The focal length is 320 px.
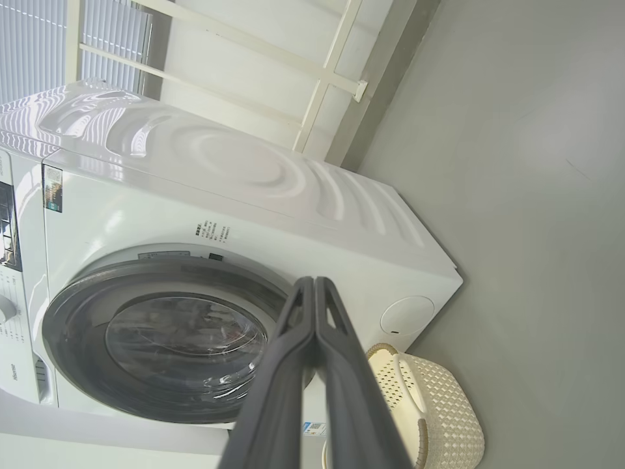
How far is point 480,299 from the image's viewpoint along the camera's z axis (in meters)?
0.57

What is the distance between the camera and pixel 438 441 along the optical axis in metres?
0.41

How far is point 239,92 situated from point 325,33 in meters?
0.38

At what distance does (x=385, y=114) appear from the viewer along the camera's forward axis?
1.18m

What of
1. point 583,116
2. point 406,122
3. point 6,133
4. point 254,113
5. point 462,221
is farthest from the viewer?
point 254,113

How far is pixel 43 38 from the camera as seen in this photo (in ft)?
3.44

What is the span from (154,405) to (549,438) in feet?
2.16

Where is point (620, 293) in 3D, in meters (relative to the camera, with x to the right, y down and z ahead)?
(0.363, 0.070, 0.374)

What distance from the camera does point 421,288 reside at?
1.928 feet

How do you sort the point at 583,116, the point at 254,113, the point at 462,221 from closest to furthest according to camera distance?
the point at 583,116 < the point at 462,221 < the point at 254,113

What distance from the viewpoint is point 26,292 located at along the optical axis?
48.0 cm

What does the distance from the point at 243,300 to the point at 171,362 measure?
30.6 cm

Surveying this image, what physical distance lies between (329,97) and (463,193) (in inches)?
32.05

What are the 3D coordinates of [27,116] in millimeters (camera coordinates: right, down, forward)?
(-400, -165, 427)

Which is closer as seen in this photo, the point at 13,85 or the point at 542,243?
the point at 542,243

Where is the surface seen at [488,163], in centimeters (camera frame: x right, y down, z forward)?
(34.7, -13.9, 63.5)

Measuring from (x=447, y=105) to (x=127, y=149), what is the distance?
74.2cm

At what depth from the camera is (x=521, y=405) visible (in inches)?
17.82

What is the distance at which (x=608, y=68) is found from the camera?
0.45 m

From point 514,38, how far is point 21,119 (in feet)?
2.89

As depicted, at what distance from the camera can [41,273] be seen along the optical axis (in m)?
0.46

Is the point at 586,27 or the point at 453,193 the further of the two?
the point at 453,193
